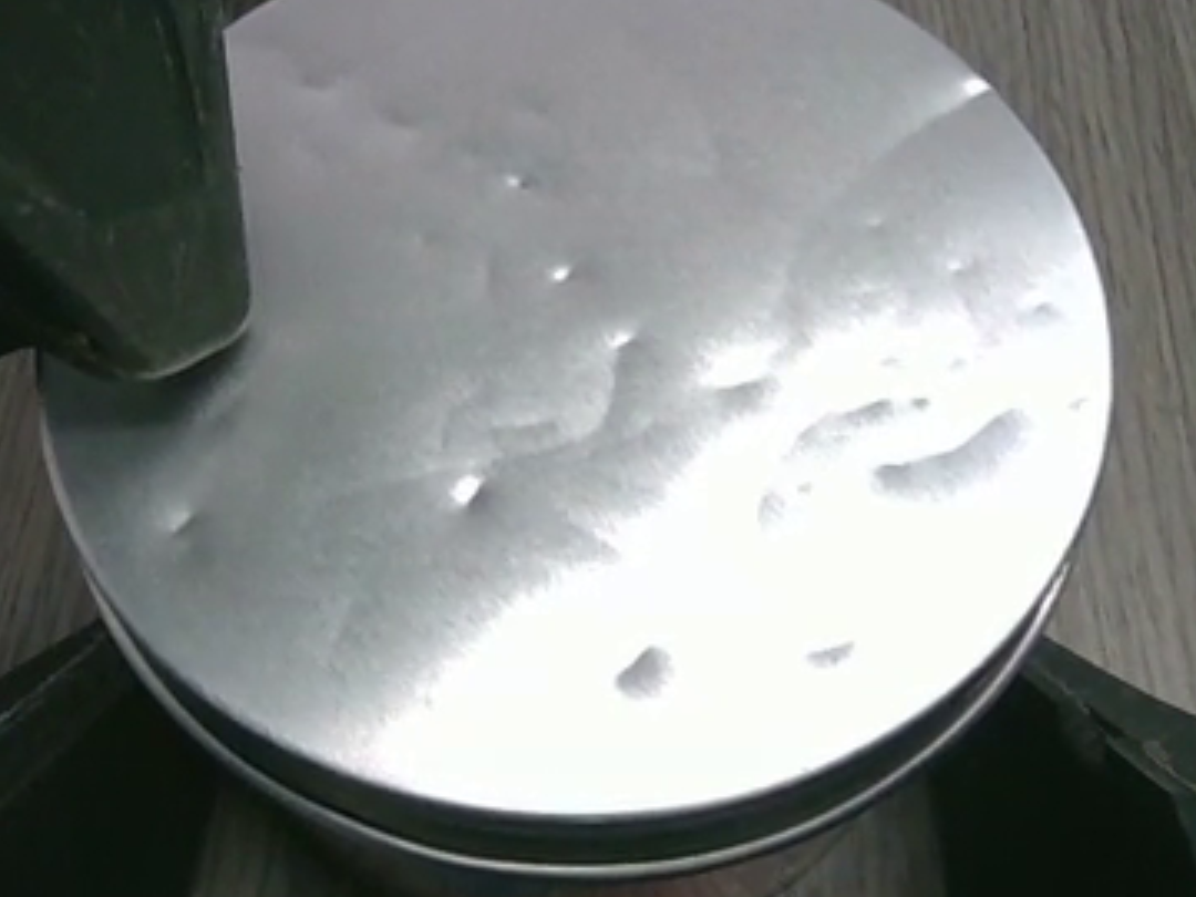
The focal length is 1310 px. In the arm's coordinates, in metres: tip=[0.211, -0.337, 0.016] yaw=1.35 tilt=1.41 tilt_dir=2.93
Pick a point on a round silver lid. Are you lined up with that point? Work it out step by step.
Round silver lid: at (642, 446)
Going straight down, the gripper lands at: (575, 621)
Gap right in the picture ≈ 0.008 m
Gap up in the picture ≈ -0.013 m (measured in the arm's xy plane; from this camera angle, the point appears above the landing spot)
Picture right, in the arm's axes = (cos(yaw), sin(yaw)) = (cos(1.35), sin(1.35)) = (0.219, 0.976)
Picture up, in the arm's axes = (-sin(yaw), cos(yaw)) = (-0.976, 0.219)
Move = gap right * picture right + gap up * picture up = 0.008 * (0.219, 0.976) + (-0.013) * (-0.976, 0.219) = (0.014, 0.005) m
Target = tip + move = (0.211, -0.337) + (0.014, 0.005) = (0.225, -0.332) m
Distance to move = sqrt(0.014^2 + 0.005^2) = 0.015 m
Lined up (within 0.02 m)? 0.015 < 0.02, so yes
